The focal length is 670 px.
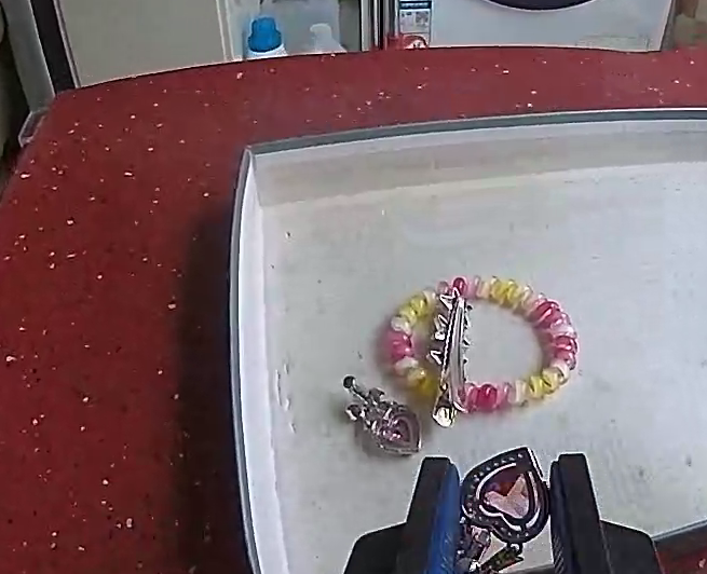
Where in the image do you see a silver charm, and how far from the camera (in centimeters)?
(383, 421), 23.2 centimeters

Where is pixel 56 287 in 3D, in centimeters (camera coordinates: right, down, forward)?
(-14.9, -0.1, 30.8)

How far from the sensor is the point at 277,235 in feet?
1.020

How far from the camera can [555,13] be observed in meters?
1.206

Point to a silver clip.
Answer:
(448, 356)

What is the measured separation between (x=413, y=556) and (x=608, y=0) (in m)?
1.352

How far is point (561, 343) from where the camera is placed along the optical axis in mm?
243

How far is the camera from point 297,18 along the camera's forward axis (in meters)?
1.206

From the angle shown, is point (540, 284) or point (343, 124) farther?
point (343, 124)

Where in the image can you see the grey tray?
[241, 324]

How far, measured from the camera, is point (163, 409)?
25.6 cm

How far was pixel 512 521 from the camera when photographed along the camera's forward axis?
0.119 metres

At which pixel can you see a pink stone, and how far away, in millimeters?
(500, 490), 125 millimeters

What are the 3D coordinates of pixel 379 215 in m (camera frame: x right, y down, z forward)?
(0.012, -0.034, 0.315)

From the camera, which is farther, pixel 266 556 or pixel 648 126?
pixel 648 126

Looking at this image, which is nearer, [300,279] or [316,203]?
[300,279]

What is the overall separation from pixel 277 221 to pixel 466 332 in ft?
0.363

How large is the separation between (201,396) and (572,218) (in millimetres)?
186

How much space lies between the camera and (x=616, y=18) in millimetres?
1217

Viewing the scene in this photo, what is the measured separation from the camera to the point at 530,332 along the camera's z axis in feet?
0.843

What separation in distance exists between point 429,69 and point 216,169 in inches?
6.17

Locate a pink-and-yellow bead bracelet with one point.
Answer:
(500, 340)
